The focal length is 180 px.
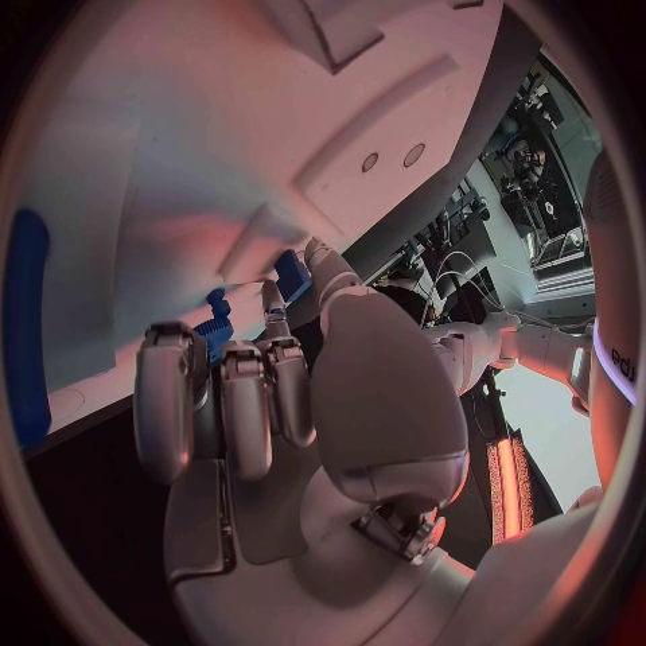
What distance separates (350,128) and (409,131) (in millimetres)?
45

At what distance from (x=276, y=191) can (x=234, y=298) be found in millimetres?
90

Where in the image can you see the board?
(202,123)

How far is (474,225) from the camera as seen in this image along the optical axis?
996 mm

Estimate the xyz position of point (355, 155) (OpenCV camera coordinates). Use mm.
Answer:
(20, -71, 80)

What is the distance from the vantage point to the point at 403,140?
8.4 centimetres

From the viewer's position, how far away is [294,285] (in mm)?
122

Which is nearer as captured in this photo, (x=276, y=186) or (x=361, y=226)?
(x=276, y=186)

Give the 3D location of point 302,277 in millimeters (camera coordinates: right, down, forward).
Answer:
(-11, -24, 119)

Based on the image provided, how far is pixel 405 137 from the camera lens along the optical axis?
3.27 inches

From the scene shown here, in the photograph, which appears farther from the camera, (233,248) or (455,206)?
(455,206)

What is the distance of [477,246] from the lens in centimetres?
100.6

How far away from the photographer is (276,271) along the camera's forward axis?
0.130 m

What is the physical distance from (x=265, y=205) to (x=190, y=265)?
0.158ft

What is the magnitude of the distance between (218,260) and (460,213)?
5.237 feet

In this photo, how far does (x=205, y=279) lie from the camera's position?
100mm

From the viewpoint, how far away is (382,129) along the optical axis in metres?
0.070

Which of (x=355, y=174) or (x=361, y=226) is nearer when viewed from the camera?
(x=355, y=174)
